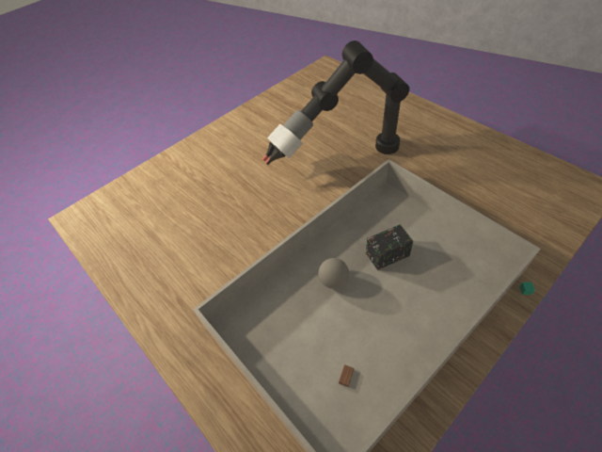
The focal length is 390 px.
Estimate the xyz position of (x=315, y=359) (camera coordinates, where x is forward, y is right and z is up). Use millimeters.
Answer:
(772, 29, -263)

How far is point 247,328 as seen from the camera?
82.3cm

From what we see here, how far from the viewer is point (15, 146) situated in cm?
231.3

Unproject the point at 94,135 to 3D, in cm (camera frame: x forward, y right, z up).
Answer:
(232.4, -123.0, 54.1)

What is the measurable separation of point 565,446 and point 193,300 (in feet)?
3.917

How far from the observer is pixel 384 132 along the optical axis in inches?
42.73

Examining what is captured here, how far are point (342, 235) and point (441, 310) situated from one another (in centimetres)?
28.1

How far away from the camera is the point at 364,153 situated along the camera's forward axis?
3.727 feet

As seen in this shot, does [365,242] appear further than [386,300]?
Yes

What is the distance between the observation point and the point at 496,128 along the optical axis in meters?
2.094

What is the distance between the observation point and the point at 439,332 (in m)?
0.786

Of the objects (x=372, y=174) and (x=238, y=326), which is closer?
(x=238, y=326)

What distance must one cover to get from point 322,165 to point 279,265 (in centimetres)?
35.5

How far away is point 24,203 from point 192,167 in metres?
1.390

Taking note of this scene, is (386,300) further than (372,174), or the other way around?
(372,174)

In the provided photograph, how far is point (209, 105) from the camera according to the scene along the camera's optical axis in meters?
2.423

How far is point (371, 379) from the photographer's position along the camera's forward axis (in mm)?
739
